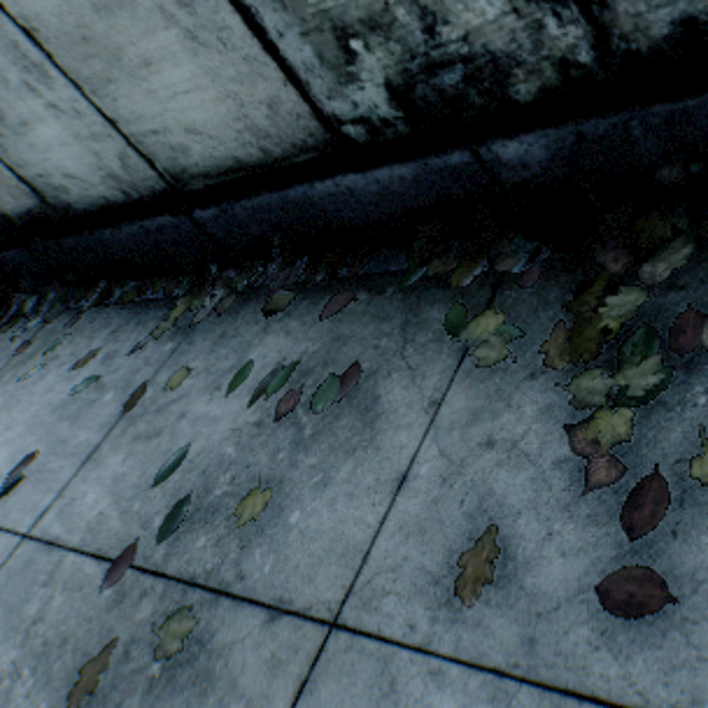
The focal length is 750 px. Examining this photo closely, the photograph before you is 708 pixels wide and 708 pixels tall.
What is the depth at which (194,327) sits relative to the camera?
13.0ft

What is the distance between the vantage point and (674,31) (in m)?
1.83

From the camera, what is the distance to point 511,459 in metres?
2.10

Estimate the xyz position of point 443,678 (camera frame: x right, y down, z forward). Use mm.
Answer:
(224, 711, 1832)

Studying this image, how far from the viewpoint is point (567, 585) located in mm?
1760

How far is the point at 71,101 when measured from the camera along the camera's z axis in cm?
366

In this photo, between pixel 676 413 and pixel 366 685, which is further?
pixel 366 685

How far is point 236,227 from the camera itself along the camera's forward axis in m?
3.79

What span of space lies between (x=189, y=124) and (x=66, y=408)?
1655 millimetres

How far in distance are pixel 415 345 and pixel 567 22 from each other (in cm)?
124

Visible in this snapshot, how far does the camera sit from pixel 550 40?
6.78 ft

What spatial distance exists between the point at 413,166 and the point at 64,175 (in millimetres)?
2336

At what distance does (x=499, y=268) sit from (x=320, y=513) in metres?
1.00

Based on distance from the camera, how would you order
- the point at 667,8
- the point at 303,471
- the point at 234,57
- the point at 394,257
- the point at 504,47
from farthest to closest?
the point at 394,257
the point at 234,57
the point at 303,471
the point at 504,47
the point at 667,8

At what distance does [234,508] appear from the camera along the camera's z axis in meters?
2.76

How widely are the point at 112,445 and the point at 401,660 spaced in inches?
80.6

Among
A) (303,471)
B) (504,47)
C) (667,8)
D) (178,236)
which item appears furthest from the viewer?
(178,236)

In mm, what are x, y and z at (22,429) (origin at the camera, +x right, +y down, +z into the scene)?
(-1624, 324, 4355)

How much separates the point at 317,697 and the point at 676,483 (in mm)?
1009

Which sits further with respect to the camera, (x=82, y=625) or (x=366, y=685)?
(x=82, y=625)

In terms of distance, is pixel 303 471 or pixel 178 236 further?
pixel 178 236

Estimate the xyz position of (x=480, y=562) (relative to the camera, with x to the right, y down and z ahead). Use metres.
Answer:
(0.33, 0.49, 1.91)

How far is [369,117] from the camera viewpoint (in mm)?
2745
